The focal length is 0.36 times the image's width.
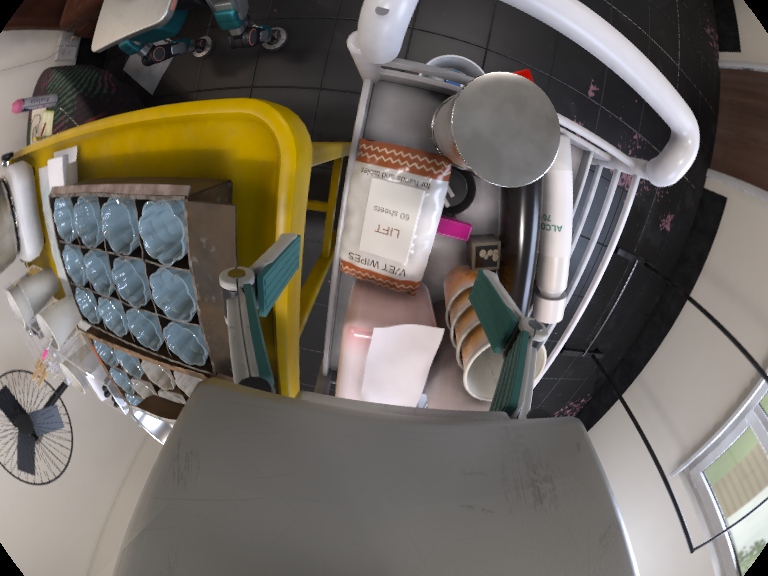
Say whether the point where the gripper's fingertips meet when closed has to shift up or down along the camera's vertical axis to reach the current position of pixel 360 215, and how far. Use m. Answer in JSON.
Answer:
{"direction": "up", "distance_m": 0.065}

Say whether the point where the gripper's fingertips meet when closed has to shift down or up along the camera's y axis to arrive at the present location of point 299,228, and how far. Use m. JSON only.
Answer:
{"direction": "up", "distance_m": 0.042}

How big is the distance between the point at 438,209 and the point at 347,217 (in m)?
0.095

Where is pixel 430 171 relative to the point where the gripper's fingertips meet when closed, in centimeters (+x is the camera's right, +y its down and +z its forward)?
(4.0, -9.8, 6.6)

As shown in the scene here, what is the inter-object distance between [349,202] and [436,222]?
9.2cm

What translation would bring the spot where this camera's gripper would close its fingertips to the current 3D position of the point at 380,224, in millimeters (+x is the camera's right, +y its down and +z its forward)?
(-7, -53, 96)

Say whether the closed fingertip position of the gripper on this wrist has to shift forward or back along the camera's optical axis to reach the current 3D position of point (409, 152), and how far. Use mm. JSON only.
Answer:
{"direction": "forward", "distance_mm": 70}

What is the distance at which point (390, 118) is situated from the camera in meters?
0.259

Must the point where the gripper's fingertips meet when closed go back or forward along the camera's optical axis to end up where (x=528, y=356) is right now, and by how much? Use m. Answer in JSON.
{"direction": "back", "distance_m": 0.067}

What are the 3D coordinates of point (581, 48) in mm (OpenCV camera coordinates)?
(783, -949, 599)

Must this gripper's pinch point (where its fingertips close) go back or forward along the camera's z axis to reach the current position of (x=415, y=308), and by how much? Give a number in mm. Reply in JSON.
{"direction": "forward", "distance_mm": 119}

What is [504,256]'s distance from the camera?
298 millimetres

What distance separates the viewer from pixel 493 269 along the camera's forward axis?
1.035ft

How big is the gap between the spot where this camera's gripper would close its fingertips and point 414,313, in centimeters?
11.9

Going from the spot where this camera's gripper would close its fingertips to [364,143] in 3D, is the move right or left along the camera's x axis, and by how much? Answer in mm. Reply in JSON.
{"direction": "left", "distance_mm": 23}

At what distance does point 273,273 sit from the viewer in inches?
5.10

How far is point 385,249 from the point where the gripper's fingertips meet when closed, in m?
0.110

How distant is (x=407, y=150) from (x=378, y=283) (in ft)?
0.480

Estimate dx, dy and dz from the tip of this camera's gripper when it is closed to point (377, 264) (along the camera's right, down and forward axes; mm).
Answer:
(-10, -16, 121)

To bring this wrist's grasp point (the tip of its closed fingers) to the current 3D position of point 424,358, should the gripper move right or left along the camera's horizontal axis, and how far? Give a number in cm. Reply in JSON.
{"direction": "right", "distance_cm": 3.6}
